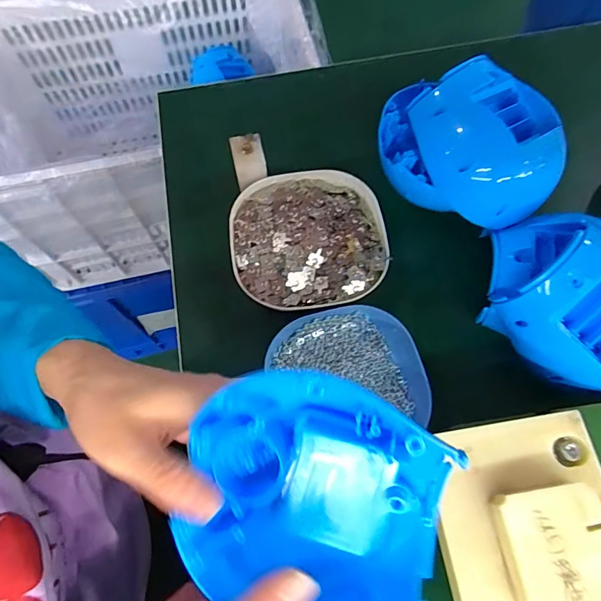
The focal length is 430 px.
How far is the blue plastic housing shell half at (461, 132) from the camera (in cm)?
39.5
